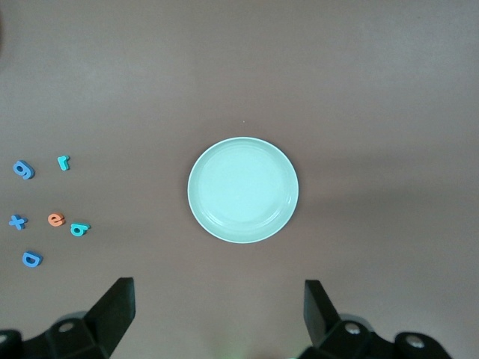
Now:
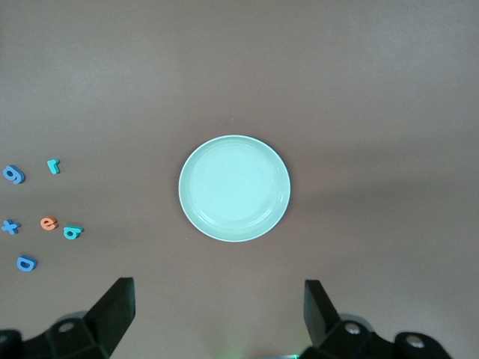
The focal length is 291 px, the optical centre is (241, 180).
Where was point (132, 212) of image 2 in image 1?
[139, 211]
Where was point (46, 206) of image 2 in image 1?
[55, 202]
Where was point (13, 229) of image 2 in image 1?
[21, 225]
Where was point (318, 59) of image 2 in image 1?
[330, 65]
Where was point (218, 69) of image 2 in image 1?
[231, 72]
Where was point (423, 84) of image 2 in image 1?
[432, 92]
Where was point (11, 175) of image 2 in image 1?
[21, 170]
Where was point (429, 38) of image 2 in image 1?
[440, 48]
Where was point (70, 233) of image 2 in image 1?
[77, 230]
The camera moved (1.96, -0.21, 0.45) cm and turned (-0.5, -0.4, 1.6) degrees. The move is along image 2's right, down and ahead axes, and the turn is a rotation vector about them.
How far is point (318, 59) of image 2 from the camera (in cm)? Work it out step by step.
Match in image 1: (330, 65)
Lens distortion: small
Without the rotation = (330, 65) rotated by (0.5, 0.4, -1.6) degrees = (329, 59)
Shift in x = 329 - 318 = 11 px
Pixels from centre = 329 - 241 = 88 px
Depth = (focal length × move right - pixels from centre × move ahead) / shift = (291 × 1.96 - 88 × 0.45) / 11 = (570.36 - 39.6) / 11 = 530.76 / 11 = 48.3 cm
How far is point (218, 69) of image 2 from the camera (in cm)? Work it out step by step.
Match in image 1: (231, 72)
Lens distortion: small
Without the rotation = (231, 72) rotated by (0.5, 0.4, -1.6) degrees = (230, 69)
Shift in x = 230 - 218 = 12 px
Pixels from centre = 230 - 241 = -11 px
Depth = (focal length × move right - pixels from centre × move ahead) / shift = (291 × 1.96 - (-11) × 0.45) / 12 = (570.36 - (-4.95)) / 12 = 575.31 / 12 = 47.9 cm
